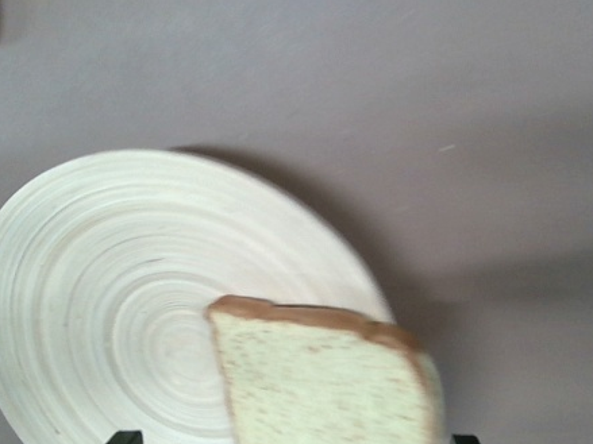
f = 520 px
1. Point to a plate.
column 91, row 282
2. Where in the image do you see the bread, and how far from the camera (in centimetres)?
column 326, row 394, 29 cm
